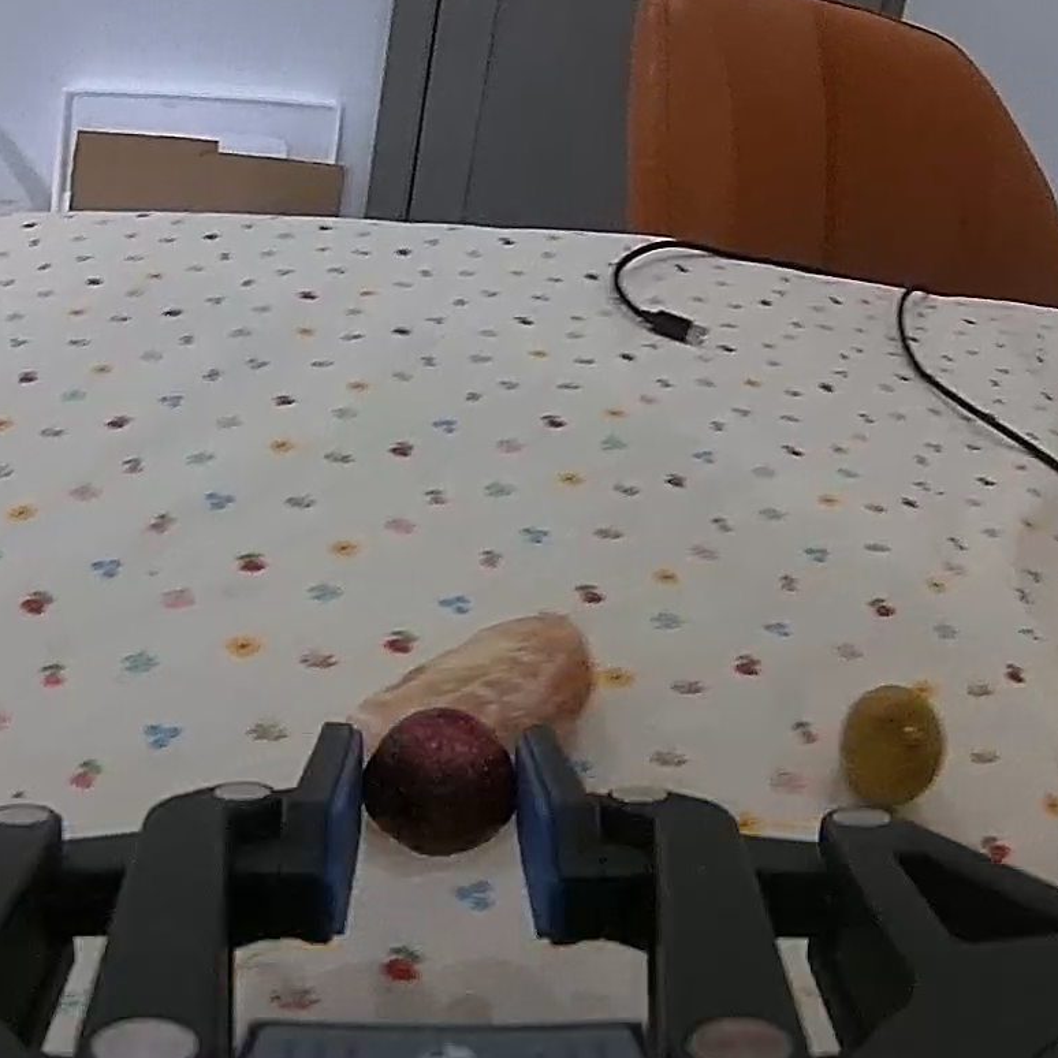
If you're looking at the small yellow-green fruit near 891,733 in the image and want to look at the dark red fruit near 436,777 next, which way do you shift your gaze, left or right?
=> Left.
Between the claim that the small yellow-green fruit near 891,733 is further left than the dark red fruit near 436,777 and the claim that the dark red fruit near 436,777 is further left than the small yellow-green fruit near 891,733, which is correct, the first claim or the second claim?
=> The second claim.
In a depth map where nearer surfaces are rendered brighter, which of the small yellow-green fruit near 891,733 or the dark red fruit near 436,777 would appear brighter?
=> The dark red fruit.
